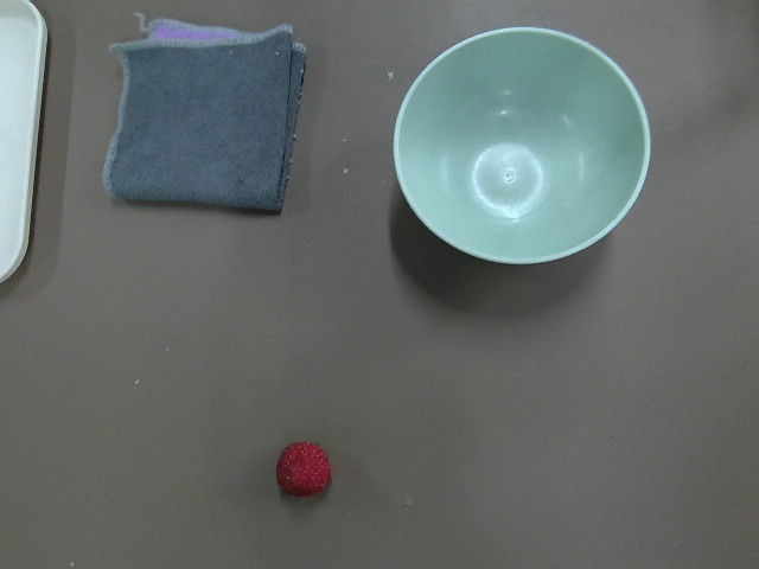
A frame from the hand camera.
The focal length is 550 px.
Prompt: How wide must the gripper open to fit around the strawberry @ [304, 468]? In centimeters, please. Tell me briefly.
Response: The estimated width of the strawberry @ [304, 468] is 3.0 cm.

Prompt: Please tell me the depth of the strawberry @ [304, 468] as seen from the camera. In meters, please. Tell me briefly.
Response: The distance between the lens and the strawberry @ [304, 468] is 0.307 m.

